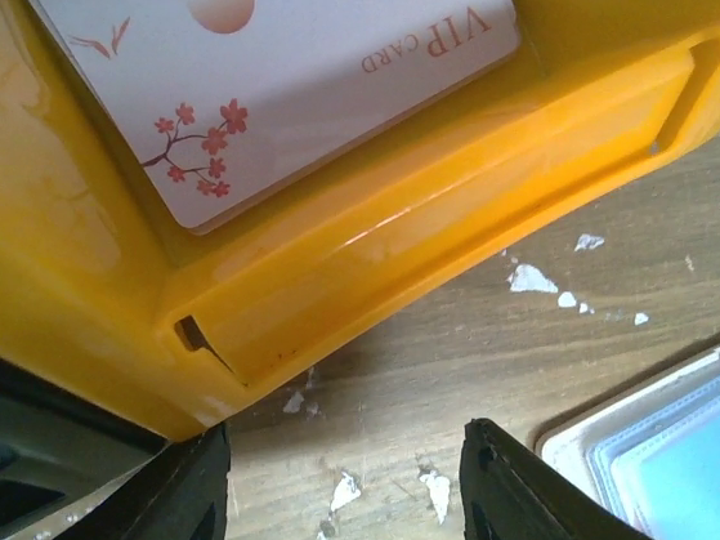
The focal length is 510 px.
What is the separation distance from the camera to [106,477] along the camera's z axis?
7.8 centimetres

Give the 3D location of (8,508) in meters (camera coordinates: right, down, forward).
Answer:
(-0.053, 0.036, 0.073)

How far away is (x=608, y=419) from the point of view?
138 millimetres

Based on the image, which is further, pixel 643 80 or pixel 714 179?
pixel 714 179

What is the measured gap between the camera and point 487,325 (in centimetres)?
12.9

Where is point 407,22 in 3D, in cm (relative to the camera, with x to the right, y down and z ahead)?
(1.0, -5.2, 10.6)

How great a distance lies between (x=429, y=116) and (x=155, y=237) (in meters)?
0.062

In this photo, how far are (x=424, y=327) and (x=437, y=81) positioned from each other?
57 mm

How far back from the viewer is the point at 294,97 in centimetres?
10.2

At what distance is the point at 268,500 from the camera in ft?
0.390

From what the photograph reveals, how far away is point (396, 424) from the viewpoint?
0.125 metres

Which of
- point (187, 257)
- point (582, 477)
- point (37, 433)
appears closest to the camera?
point (37, 433)

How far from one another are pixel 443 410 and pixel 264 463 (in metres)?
0.046

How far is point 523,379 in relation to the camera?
132 mm

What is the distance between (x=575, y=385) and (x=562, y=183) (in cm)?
6.8

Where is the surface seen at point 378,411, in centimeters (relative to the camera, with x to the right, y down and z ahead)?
(0.4, 3.5, 12.4)

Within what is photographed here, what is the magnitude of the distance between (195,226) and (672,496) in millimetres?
144

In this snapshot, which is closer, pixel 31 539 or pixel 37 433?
pixel 37 433

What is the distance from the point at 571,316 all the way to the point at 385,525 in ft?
0.235

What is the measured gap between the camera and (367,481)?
0.408 feet

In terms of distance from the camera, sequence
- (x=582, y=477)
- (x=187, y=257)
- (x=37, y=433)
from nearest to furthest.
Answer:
(x=37, y=433) < (x=187, y=257) < (x=582, y=477)

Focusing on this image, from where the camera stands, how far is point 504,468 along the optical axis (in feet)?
0.245

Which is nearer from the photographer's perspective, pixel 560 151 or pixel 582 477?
pixel 560 151
